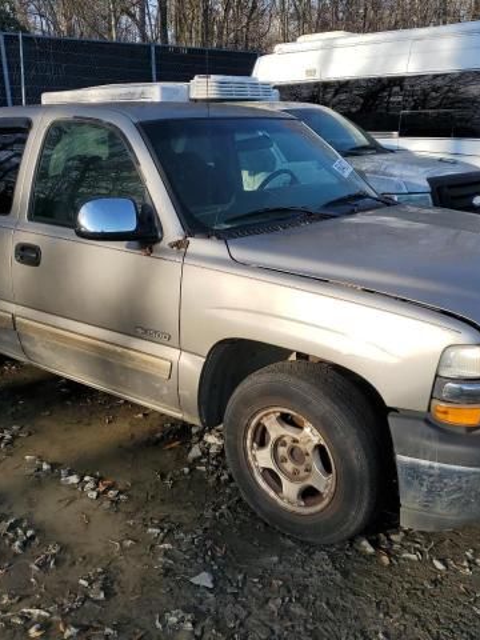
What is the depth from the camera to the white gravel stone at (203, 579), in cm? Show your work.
Opposite edges: (189, 580), (213, 580)
Physical size across the view ≈ 9.9 cm
Apparent size = 213 - 189 = 24 px
Focal length ≈ 700 px
Depth = focal length · physical size / apparent size = 700 · 9.9 / 24 = 288.8 cm
